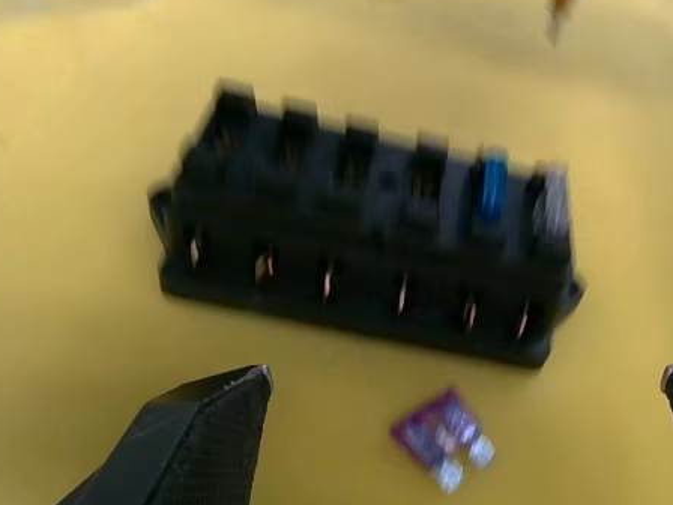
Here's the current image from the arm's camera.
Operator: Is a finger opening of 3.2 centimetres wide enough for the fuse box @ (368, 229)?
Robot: No
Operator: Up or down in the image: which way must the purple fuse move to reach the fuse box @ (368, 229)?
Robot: Up
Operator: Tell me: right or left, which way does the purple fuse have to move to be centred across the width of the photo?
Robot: Left
